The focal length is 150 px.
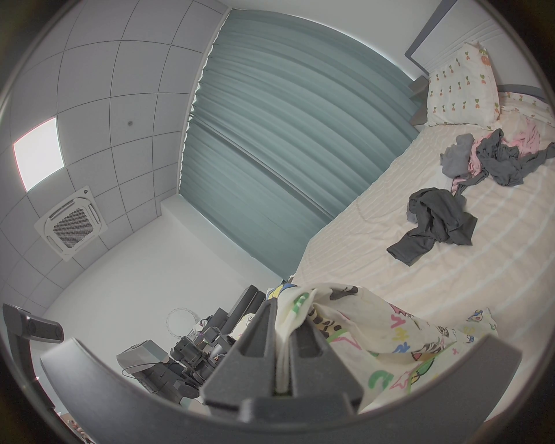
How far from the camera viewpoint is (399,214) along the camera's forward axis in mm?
582

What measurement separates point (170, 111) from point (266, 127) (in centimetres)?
144.1

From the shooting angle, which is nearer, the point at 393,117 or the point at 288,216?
the point at 393,117

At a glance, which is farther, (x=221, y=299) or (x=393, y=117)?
(x=221, y=299)

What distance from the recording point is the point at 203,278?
2.437 m

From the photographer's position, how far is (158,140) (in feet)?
5.415

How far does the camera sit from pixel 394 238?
529 mm

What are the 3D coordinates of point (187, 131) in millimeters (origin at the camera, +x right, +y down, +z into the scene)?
(-1447, -1461, 1968)

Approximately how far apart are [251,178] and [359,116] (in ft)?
4.742

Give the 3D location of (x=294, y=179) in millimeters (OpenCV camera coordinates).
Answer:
(207, -497, 1724)

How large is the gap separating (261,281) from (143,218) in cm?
260.6

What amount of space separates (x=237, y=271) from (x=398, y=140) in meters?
2.871

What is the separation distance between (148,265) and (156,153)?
1901 mm

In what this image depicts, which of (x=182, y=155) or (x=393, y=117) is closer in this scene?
(x=393, y=117)

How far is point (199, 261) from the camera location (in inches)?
101.53

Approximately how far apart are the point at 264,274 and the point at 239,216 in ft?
3.896

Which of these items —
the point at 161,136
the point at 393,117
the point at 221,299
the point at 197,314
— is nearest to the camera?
the point at 393,117

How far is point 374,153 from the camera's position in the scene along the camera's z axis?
121.6cm

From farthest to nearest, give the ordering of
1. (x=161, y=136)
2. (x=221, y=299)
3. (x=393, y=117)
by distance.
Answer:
(x=221, y=299)
(x=161, y=136)
(x=393, y=117)

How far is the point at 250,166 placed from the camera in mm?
1860

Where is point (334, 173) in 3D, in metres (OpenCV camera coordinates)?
(0.612, -0.515, 1.501)

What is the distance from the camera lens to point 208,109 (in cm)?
164.4

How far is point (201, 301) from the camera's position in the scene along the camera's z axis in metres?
2.195
